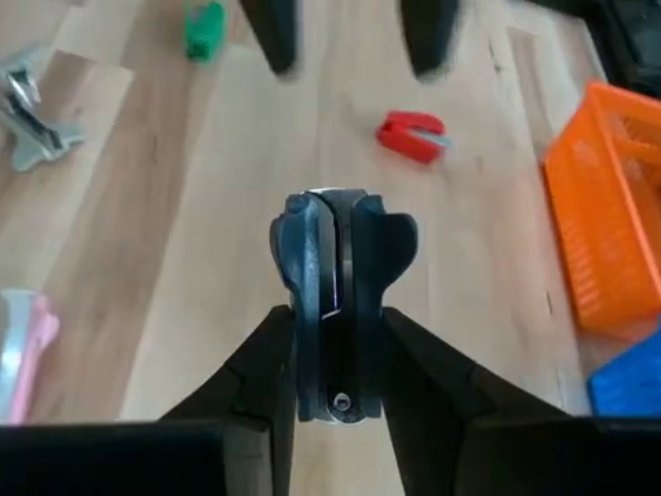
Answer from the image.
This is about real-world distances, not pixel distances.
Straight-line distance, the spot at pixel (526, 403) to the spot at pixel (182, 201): 191 mm.
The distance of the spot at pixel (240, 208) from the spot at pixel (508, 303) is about 155 mm.
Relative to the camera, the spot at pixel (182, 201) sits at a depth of 219 mm.
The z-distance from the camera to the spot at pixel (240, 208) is 227 mm.
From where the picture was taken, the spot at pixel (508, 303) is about 251 mm away.
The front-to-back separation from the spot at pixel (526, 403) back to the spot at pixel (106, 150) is 155 mm.
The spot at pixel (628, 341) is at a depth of 251 mm.
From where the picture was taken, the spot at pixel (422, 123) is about 276 mm away.
